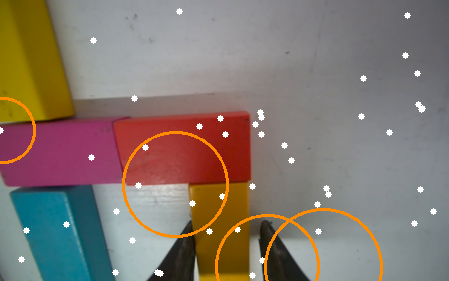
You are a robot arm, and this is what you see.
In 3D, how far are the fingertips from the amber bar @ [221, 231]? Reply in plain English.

Straight-line range from the fingertips to the amber bar @ [221, 231]: 1.6 cm.

